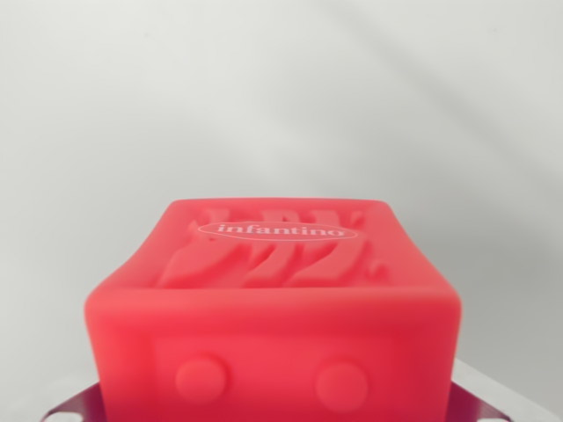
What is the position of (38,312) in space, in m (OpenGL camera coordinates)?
(-0.146, -0.058, -0.261)

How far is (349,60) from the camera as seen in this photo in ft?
0.732

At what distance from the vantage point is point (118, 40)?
220mm

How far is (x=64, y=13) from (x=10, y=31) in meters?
0.029

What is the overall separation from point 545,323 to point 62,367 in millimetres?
289

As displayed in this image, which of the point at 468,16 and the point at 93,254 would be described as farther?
the point at 93,254

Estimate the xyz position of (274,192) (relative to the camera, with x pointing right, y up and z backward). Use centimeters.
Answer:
(-0.7, 1.1, -24.2)

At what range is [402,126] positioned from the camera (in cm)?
23.2

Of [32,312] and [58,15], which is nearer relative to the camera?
[58,15]

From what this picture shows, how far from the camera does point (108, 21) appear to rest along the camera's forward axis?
21.8cm

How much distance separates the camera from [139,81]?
225 millimetres

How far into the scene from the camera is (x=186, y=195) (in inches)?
9.55

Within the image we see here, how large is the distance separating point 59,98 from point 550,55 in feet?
0.811

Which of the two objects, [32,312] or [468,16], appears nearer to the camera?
[468,16]

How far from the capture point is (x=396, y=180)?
0.240 meters

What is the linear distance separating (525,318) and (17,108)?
302 millimetres

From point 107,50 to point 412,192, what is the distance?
0.565 feet

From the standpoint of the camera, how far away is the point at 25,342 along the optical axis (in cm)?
26.6

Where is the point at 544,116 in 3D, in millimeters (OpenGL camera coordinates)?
(132, 50, -231)

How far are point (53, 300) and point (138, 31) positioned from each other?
158 millimetres

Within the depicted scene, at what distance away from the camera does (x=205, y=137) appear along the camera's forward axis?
0.234 meters
